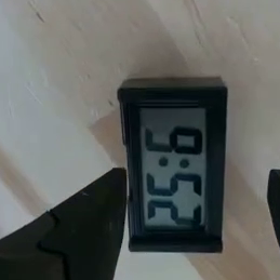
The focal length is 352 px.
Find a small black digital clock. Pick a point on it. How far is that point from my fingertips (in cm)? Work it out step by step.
Where the fingertips would meet: at (199, 183), depth ≈ 10.9 cm
Small black digital clock: at (174, 166), depth ≈ 11.5 cm
Ahead = object depth − fingertip depth = 11.5 − 10.9 = 0.6 cm
Right of the fingertips ≈ -0.7 cm
Down from the fingertips ≈ -0.5 cm
Distance = √(ahead² + right² + down²) = √(0.6² + (-0.7)² + (-0.5)²) = 1.0 cm
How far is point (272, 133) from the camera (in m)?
0.12
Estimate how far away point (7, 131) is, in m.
0.13
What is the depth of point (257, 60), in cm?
11.4
